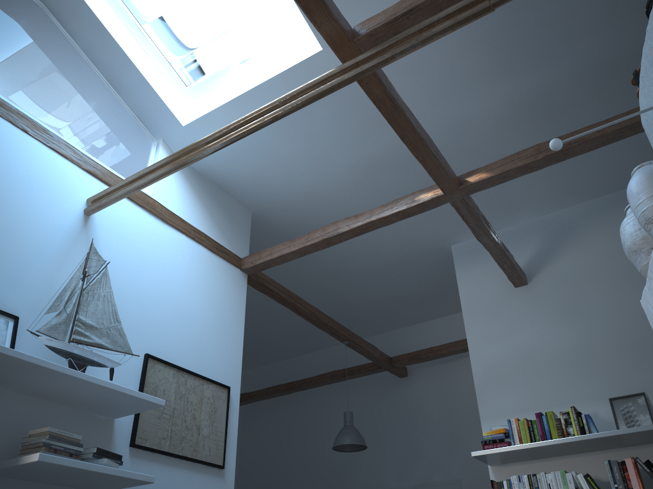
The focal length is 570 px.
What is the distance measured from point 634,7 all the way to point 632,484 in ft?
11.3

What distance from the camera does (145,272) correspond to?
433cm

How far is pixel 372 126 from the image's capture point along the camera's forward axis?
4.86 m

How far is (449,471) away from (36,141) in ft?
19.4

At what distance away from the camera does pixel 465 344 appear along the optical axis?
720 cm

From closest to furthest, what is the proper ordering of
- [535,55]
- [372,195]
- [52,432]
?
[52,432] → [535,55] → [372,195]

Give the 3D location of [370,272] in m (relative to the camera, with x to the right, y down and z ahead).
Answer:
(0.54, 0.35, 6.97)

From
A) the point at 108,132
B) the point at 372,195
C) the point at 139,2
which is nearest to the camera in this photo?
the point at 108,132

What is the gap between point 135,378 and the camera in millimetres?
3940

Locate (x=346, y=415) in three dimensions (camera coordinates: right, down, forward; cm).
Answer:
(23, 193, 636)

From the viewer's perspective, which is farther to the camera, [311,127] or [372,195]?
[372,195]

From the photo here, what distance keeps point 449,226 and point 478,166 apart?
1.00m

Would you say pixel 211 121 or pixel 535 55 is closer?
pixel 535 55

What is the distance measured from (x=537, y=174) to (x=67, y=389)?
14.5 feet

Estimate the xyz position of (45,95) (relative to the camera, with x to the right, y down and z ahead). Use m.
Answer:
(-2.05, -1.09, 4.13)

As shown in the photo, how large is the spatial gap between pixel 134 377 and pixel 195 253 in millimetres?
1301

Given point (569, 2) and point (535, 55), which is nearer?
point (569, 2)

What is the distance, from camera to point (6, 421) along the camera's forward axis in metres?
3.11

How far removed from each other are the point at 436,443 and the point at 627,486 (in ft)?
10.7

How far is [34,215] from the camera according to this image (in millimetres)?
3657

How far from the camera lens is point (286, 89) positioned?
4.51 metres

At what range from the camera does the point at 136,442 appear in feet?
12.3

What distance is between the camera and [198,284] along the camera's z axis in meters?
4.81
